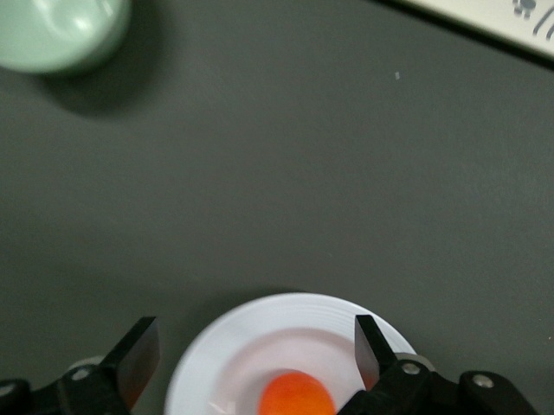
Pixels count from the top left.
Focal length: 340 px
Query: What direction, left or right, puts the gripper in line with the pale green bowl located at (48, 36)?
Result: left
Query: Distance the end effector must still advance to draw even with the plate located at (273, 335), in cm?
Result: 10.4cm
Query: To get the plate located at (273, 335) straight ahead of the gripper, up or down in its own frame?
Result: down
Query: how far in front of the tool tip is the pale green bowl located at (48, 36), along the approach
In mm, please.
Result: 136mm
